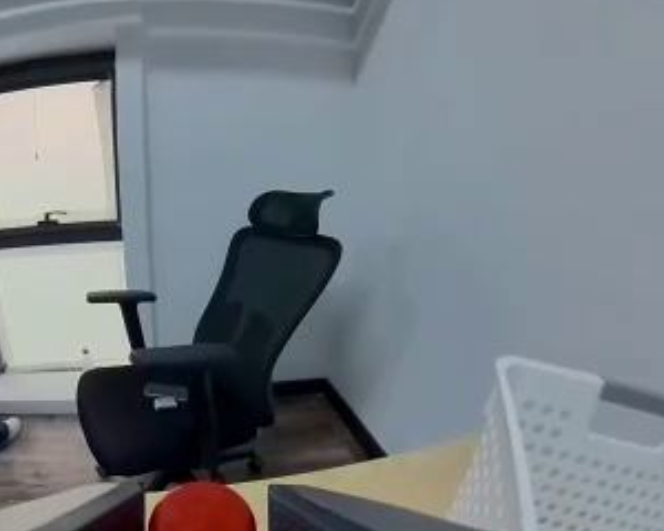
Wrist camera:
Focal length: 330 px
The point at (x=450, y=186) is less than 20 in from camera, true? No
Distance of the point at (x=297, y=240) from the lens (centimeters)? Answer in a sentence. The camera sees the point at (x=297, y=240) at a depth of 106.5 cm.
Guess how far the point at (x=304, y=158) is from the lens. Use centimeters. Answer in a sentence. The z-distance from the camera to the point at (x=304, y=158) is 154.0 cm.
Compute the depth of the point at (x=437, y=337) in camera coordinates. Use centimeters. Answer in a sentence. The point at (x=437, y=337) has a depth from the camera of 112.6 cm.
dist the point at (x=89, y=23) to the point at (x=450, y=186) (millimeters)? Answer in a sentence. A string stretched from the point at (x=89, y=23) to the point at (x=450, y=186) would measure 1504 mm.
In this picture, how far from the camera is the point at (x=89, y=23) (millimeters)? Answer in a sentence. The distance from the camera to the point at (x=89, y=23) is 1027 mm.
